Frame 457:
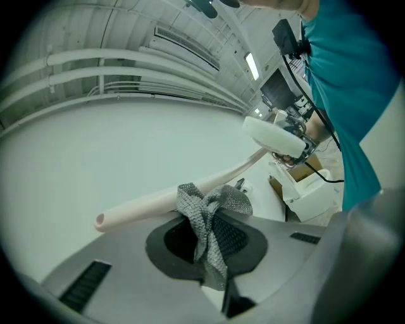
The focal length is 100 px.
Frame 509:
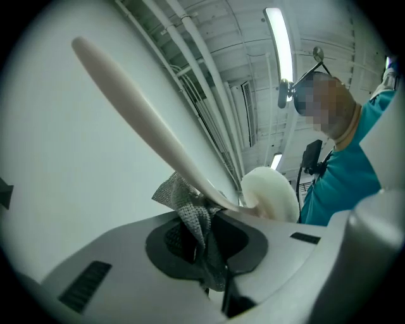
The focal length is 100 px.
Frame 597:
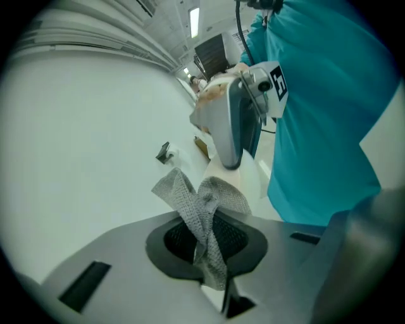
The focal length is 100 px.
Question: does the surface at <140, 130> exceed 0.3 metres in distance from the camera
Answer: yep

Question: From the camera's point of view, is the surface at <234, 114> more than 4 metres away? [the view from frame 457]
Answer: nope

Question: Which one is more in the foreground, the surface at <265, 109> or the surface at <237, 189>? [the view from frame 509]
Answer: the surface at <265, 109>

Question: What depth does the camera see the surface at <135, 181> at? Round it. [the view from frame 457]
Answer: 0.50 metres

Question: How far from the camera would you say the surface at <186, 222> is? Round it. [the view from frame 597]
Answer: 0.08 metres

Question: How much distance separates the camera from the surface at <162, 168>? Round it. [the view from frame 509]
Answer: 0.72 metres

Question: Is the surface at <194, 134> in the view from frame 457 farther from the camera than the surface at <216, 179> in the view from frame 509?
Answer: nope

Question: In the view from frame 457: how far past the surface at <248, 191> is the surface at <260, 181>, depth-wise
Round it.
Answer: 0.43 metres

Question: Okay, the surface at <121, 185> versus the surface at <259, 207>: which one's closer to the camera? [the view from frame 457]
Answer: the surface at <121, 185>

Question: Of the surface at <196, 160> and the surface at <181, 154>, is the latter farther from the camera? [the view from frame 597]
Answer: nope

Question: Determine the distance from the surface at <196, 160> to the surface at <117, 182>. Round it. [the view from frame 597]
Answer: 1.06 metres

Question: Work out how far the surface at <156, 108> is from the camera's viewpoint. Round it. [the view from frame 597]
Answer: 1.10 metres

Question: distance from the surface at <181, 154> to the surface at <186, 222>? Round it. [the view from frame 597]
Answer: 1.08 metres

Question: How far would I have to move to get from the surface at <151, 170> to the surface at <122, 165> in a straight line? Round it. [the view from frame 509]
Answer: 0.21 metres

